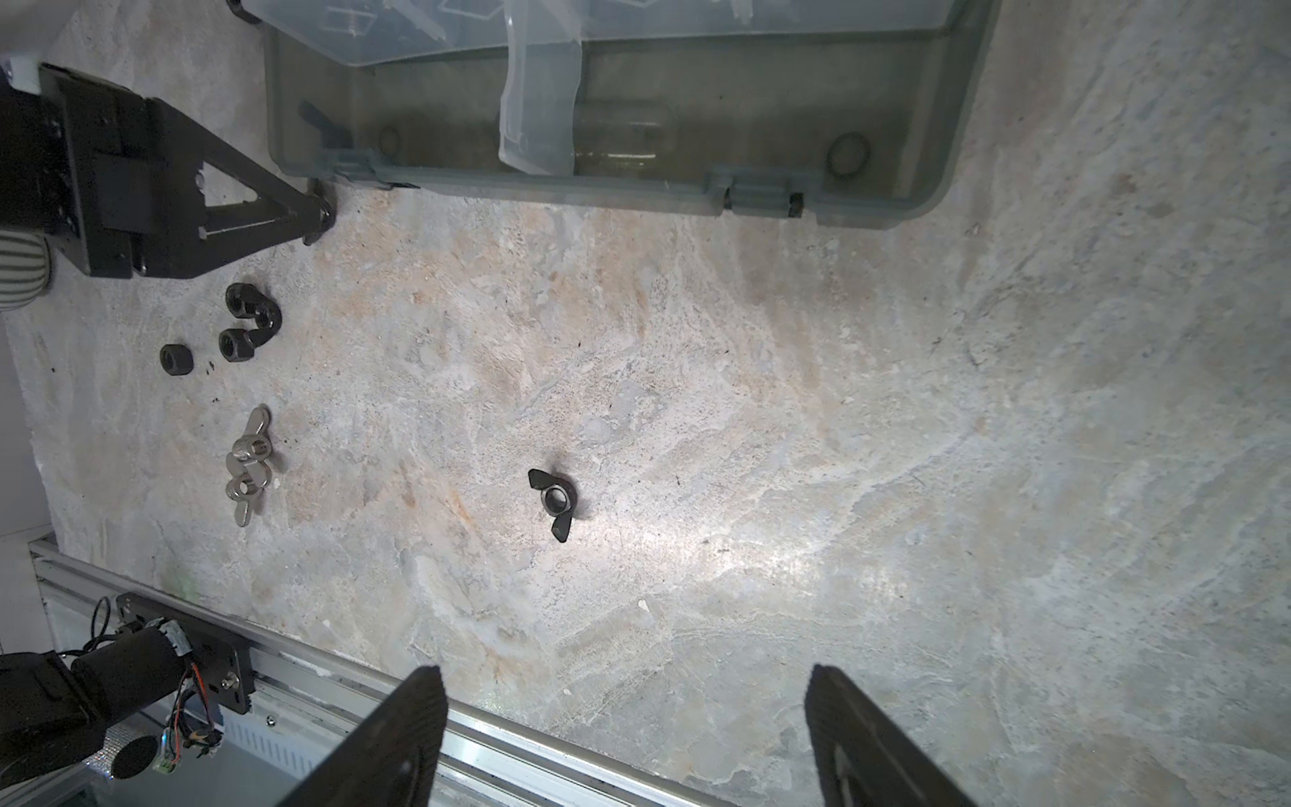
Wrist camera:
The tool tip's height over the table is 13.9 centimeters.
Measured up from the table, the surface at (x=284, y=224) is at 2.8 centimeters.
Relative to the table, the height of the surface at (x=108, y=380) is 0.0 centimeters.
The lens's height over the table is 21.6 centimeters.
